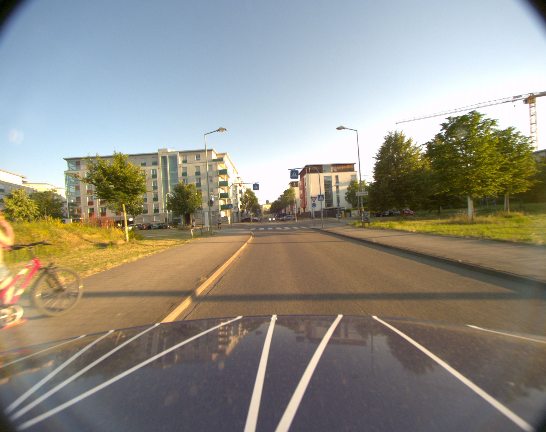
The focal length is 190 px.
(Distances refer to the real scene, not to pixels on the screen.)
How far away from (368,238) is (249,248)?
6.63 metres

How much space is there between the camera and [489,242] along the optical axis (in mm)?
7535

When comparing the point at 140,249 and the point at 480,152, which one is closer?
the point at 140,249

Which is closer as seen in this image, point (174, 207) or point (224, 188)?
point (174, 207)

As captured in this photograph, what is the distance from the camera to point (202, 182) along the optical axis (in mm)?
47543

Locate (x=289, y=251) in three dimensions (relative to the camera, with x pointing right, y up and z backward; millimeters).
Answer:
(750, -1592, -8791)

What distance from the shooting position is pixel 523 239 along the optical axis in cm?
715

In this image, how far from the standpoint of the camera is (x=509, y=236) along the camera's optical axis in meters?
8.35

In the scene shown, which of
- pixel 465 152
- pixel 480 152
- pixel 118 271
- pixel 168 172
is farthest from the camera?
pixel 168 172

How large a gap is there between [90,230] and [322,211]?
42178 mm

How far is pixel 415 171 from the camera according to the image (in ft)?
69.0

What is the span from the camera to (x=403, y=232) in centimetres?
1208

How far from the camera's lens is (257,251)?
912 cm

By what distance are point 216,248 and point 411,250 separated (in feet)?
27.8

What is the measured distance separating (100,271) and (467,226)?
64.6 feet

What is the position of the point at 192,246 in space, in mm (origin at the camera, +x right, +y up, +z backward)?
(-4392, -1670, -10645)

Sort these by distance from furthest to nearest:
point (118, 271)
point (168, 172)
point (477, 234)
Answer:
point (168, 172) → point (477, 234) → point (118, 271)

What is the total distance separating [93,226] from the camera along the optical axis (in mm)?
13955

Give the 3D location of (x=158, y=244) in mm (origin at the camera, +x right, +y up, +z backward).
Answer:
(-7531, -1859, -12794)

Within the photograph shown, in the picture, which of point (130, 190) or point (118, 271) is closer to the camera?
point (118, 271)

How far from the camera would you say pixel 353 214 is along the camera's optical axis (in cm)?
4604

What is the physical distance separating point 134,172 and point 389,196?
2360 cm

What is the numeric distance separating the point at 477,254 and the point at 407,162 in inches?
728
